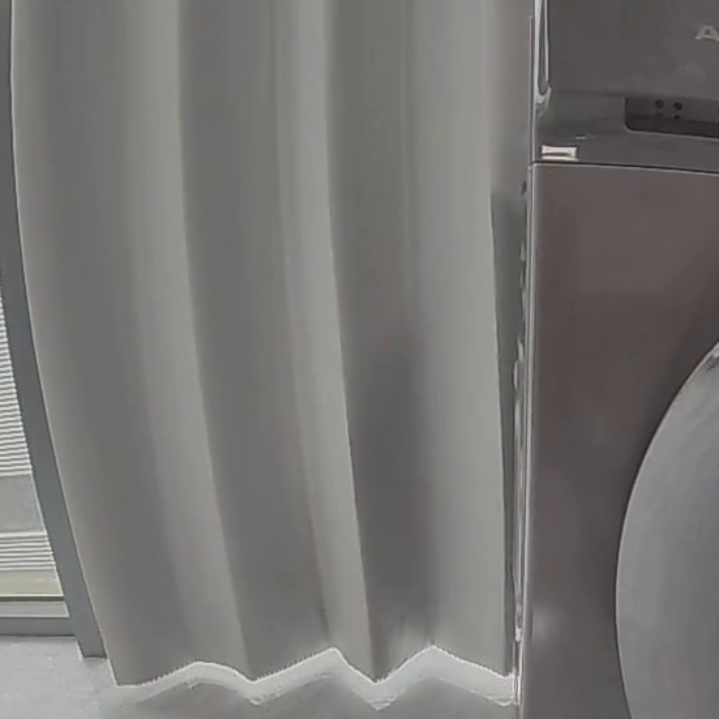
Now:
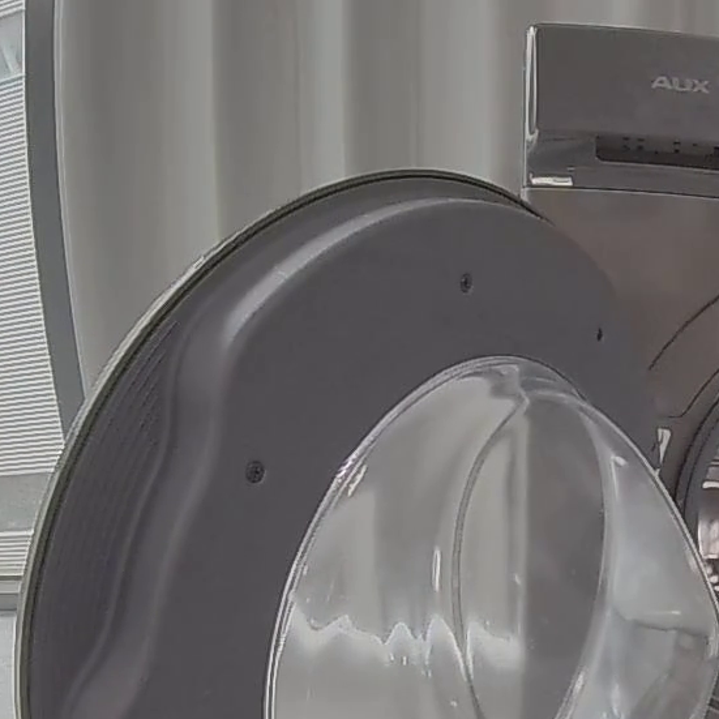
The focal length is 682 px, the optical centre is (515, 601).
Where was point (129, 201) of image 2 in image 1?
[90, 195]
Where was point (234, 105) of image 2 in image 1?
[203, 86]
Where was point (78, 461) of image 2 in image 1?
moved
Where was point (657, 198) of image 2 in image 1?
[701, 180]
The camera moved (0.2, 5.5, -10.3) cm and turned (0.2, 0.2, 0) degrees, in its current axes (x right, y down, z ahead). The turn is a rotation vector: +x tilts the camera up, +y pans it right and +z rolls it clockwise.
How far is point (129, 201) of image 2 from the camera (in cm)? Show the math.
Same point in image 1: (90, 195)
Lens distortion: too large to triangulate
Depth by eye ≈ 85.5 cm
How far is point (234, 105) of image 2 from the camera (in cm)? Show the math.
Same point in image 1: (203, 86)
Lens distortion: too large to triangulate
Depth by eye ≈ 79.8 cm
